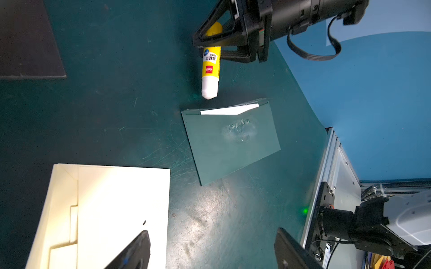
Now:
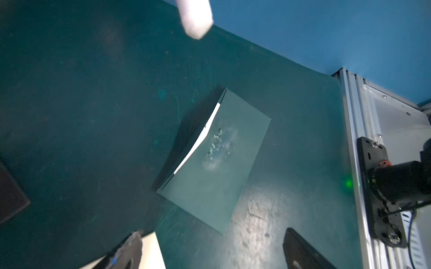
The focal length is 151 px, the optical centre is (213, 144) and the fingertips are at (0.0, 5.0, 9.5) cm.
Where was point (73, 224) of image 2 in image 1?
[100, 123]
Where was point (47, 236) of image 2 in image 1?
[71, 119]
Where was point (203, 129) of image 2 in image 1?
[236, 107]
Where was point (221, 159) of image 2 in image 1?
[235, 139]
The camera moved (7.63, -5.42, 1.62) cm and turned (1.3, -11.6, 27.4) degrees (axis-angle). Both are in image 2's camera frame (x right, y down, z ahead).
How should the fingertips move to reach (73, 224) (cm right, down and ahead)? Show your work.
Same point in image 1: (100, 123)
Lens distortion: small
With the camera's turn undone = (100, 123) rotated by (-1.3, 11.6, -27.4) degrees = (144, 170)
Parallax in x = 144 - 73 = 71 px
Pixels from centre = 144 - 213 = -69 px
Depth = (focal length × move right - pixels from centre × move ahead) / parallax = (151 × 7.63 - (-69) × 1.62) / 71 = (1152.13 - (-111.78)) / 71 = 1263.91 / 71 = 17.8 cm
Right of the camera ≈ -16.6 cm
Down from the camera ≈ 8.8 cm
From the fingertips = (right, down, depth) - fingertips = (-16.6, 8.8, 17.8) - (0.0, 5.0, 9.5) = (-16.6, 3.8, 8.3) cm
Between the fingers? no
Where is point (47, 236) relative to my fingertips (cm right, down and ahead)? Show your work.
Same point in image 1: (71, 119)
Lens distortion: small
With the camera's turn undone = (71, 119) rotated by (-1.3, 11.6, -27.4) degrees = (123, 178)
Parallax in x = 123 - 47 = 76 px
Pixels from centre = 123 - 213 = -90 px
Depth = (focal length × move right - pixels from centre × move ahead) / parallax = (151 × 7.63 - (-90) × 1.62) / 76 = (1152.13 - (-145.8)) / 76 = 1297.93 / 76 = 17.1 cm
Right of the camera ≈ -18.9 cm
Down from the camera ≈ 9.7 cm
From the fingertips = (right, down, depth) - fingertips = (-18.9, 9.7, 17.1) - (0.0, 5.0, 9.5) = (-18.9, 4.7, 7.6) cm
Between the fingers? no
